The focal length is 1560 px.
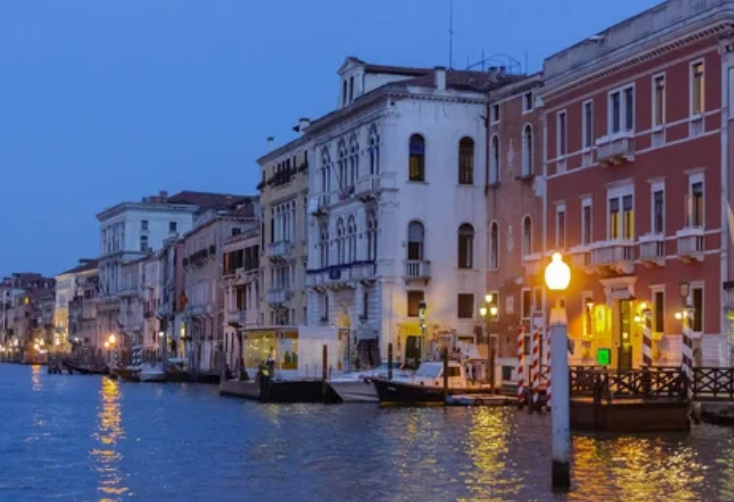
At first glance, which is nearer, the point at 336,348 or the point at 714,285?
the point at 714,285

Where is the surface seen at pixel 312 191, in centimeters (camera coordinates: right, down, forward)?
(-223, -242, 6340)

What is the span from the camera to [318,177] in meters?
62.6

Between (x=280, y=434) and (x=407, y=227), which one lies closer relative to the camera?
(x=280, y=434)

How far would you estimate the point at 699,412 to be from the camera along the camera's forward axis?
102ft

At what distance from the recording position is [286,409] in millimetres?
42588

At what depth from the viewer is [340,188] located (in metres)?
59.3

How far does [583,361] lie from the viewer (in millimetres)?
41659

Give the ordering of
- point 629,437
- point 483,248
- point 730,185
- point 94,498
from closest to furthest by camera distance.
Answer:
point 94,498, point 629,437, point 730,185, point 483,248

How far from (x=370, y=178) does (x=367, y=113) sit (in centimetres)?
264

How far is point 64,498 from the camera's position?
19017 mm

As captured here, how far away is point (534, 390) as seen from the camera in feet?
124

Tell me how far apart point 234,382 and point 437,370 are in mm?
13515

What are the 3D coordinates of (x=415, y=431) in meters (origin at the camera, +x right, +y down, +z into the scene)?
(0.97, 3.60, 31.17)

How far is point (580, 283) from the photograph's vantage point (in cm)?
4227

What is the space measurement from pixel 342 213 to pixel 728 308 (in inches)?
1030

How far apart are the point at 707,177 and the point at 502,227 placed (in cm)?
1654

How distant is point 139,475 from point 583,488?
20.7ft

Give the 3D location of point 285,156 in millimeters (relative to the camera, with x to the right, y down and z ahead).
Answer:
(-3629, -4193, 69229)

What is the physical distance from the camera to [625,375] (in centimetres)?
3046

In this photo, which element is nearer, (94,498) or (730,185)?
(94,498)

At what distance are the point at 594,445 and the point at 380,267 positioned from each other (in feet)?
91.6

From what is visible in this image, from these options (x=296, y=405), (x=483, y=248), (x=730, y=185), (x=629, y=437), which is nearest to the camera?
(x=629, y=437)
